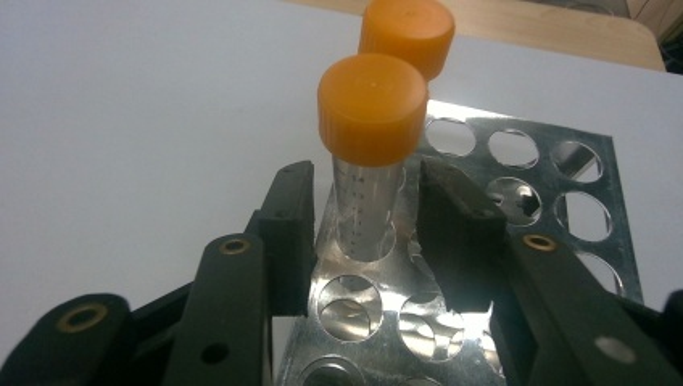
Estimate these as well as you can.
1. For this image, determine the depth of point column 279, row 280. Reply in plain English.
In camera coordinates, point column 279, row 280 has a depth of 79 mm.
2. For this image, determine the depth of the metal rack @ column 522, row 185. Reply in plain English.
In camera coordinates, the metal rack @ column 522, row 185 has a depth of 121 mm.
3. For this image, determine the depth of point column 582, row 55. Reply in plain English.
In camera coordinates, point column 582, row 55 has a depth of 304 mm.
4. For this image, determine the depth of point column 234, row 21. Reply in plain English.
In camera coordinates, point column 234, row 21 has a depth of 273 mm.
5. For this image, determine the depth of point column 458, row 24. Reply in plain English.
In camera coordinates, point column 458, row 24 has a depth of 318 mm.
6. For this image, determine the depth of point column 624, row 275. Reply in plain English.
In camera coordinates, point column 624, row 275 has a depth of 106 mm.
